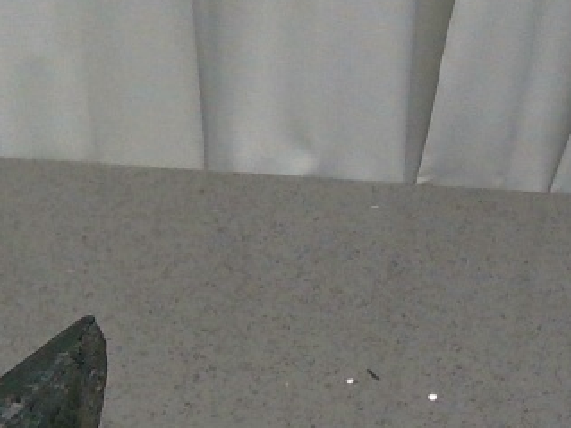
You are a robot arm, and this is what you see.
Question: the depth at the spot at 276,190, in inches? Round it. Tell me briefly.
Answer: The distance between the lens and the spot at 276,190 is 25 in.

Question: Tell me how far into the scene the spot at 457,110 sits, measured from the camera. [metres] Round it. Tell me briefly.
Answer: Seen from the camera, the spot at 457,110 lies at a depth of 0.61 m.

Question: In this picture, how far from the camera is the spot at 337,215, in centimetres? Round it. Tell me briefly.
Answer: The spot at 337,215 appears at a camera distance of 61 cm.

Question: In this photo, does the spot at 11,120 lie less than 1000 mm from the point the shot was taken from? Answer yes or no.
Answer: yes

